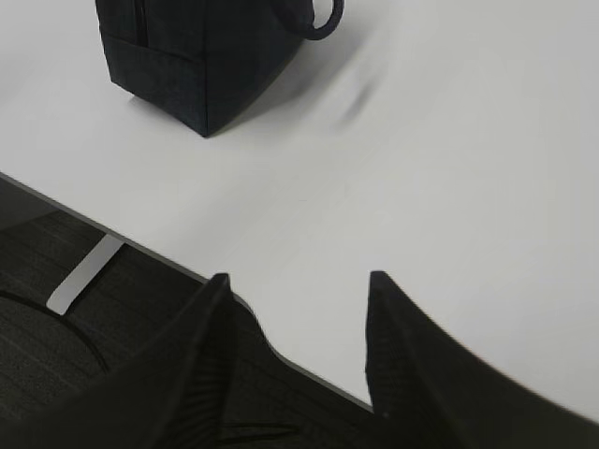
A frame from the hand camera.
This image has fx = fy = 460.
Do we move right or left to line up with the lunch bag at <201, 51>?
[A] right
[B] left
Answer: [B] left
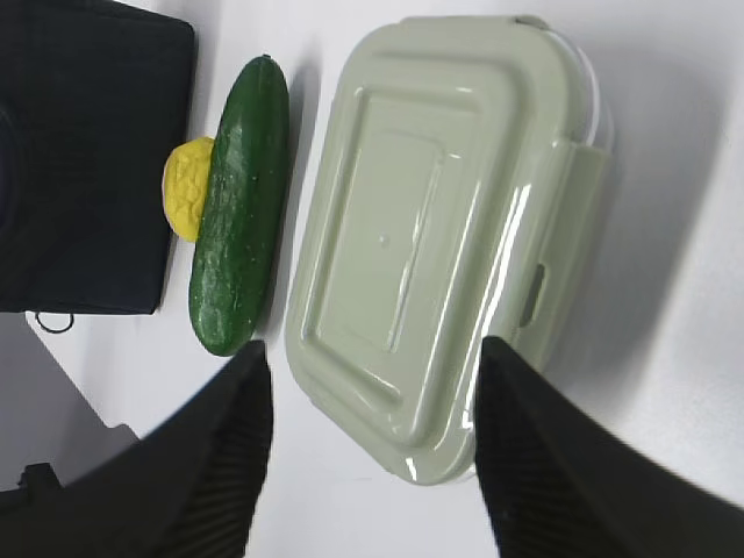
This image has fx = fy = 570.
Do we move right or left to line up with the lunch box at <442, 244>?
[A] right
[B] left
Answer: [A] right
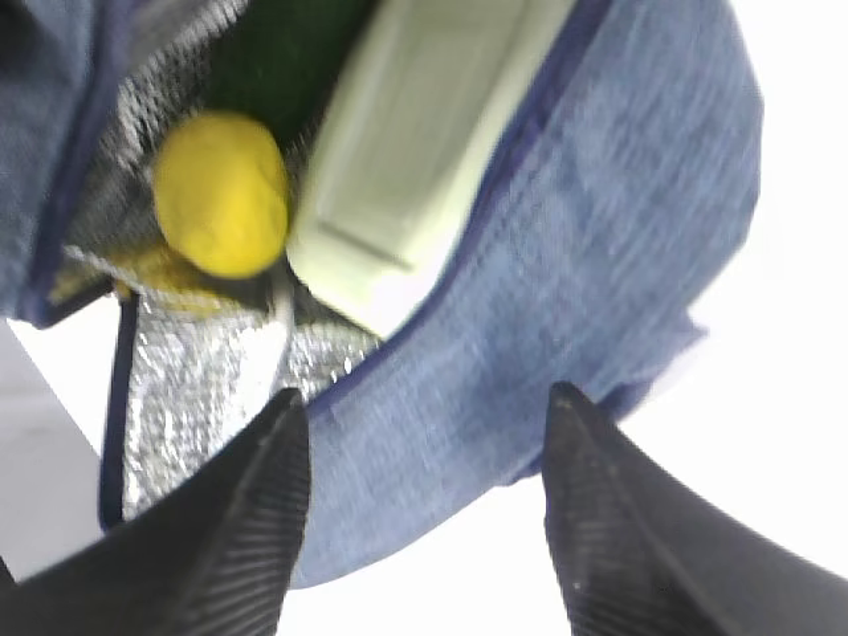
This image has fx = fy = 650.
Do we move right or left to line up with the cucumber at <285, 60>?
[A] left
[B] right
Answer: [A] left
